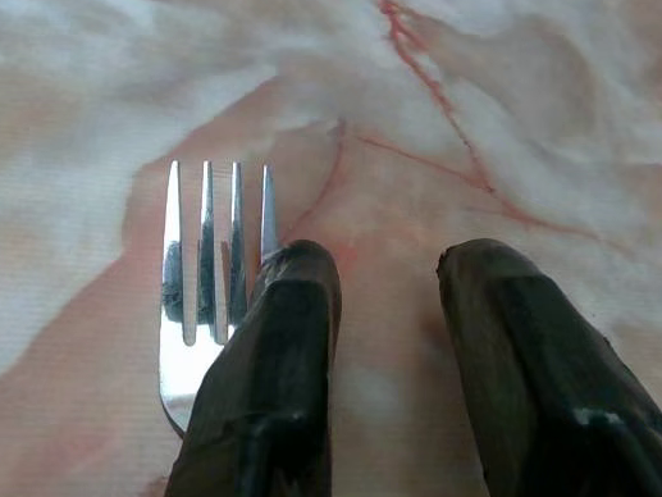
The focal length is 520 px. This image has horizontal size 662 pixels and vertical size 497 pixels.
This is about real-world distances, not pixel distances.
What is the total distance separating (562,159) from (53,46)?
14.8 centimetres

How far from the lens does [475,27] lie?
0.19 meters

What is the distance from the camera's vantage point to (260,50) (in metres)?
0.15

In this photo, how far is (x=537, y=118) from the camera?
0.17 metres

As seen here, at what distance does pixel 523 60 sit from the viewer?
184 mm

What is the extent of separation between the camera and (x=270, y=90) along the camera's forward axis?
0.469 feet

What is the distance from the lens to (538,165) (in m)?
0.15

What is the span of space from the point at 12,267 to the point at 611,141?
0.17 metres

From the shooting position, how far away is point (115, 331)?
9.6 centimetres

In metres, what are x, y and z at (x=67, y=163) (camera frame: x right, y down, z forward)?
(-0.059, -0.019, 0.114)

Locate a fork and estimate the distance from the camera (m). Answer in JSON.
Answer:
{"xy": [208, 292], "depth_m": 0.105}

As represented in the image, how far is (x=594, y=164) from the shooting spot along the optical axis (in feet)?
0.54

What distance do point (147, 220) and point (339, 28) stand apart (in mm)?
95

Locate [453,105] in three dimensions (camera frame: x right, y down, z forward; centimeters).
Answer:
(3.8, -4.4, 16.0)

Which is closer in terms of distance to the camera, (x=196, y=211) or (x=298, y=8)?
(x=196, y=211)

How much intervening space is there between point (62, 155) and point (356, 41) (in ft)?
0.32

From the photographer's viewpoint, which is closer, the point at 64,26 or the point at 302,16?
the point at 64,26

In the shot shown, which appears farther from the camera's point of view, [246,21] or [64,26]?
[246,21]
